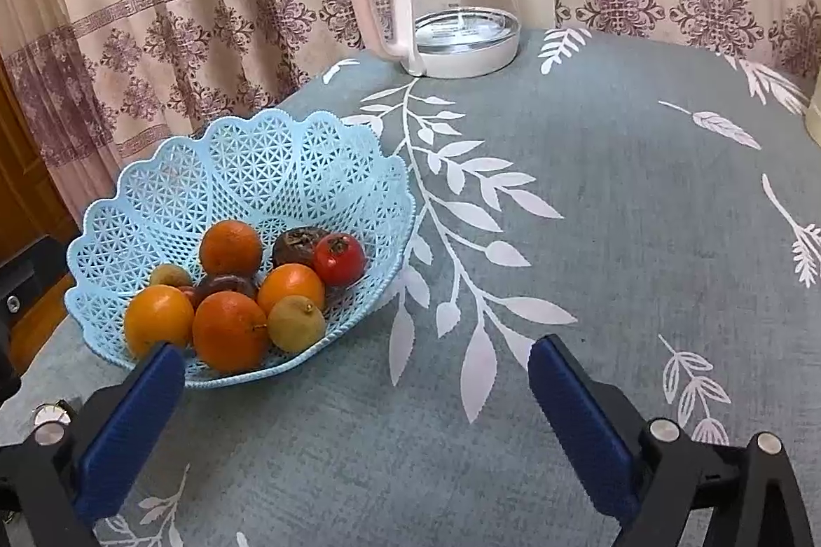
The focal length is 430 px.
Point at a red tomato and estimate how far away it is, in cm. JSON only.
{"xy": [338, 253], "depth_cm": 22.5}
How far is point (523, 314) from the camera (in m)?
0.21
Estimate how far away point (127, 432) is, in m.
0.07
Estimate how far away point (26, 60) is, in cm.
103.7
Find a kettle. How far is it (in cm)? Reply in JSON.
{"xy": [455, 23], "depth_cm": 45.6}
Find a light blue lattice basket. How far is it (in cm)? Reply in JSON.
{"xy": [272, 171], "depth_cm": 31.9}
